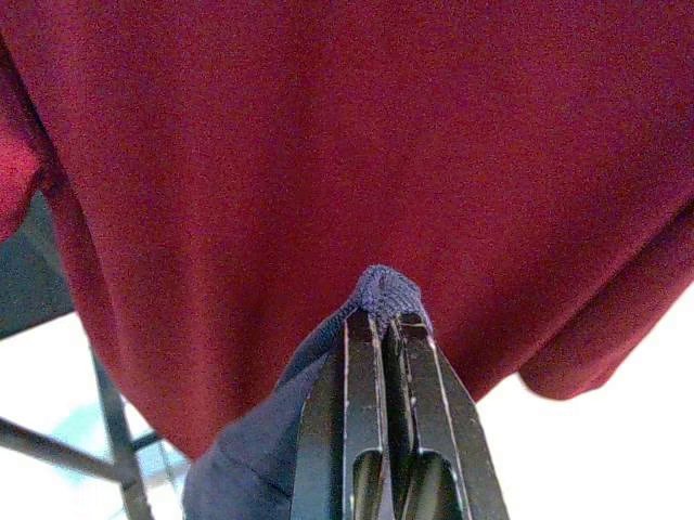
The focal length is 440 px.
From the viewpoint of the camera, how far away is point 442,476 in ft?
0.21

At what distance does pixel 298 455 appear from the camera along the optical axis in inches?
2.71

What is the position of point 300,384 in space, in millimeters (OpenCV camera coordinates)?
(-13, 33, 115)

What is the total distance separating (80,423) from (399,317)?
2.882 feet

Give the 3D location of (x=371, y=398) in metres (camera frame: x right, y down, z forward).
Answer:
(0.003, 0.024, 0.075)

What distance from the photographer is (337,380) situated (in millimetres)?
81

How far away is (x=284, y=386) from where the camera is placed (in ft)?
0.40

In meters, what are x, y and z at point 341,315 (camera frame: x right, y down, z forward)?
(-0.003, 0.015, 0.110)

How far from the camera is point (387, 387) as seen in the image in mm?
84

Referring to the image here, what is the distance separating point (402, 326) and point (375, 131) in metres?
0.12

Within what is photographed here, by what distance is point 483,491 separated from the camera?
0.06 metres

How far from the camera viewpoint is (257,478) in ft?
0.35

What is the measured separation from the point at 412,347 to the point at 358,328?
0.55 inches

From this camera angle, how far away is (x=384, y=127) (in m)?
0.19

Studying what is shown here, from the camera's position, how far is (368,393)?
3.00 inches

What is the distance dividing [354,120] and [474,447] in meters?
0.14
